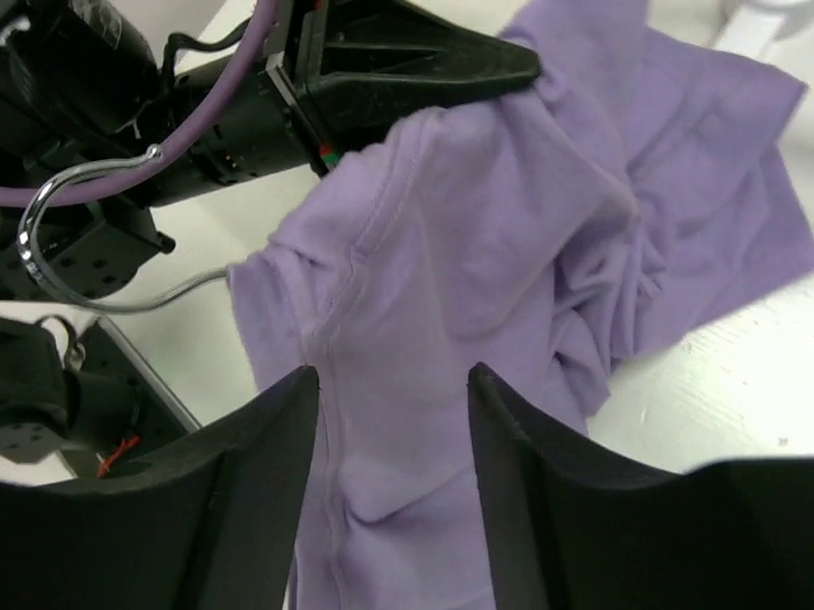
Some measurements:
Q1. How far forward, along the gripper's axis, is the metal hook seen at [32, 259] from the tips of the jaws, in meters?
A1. 0.081 m.

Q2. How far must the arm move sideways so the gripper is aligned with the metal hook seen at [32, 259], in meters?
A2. 0.165 m left.

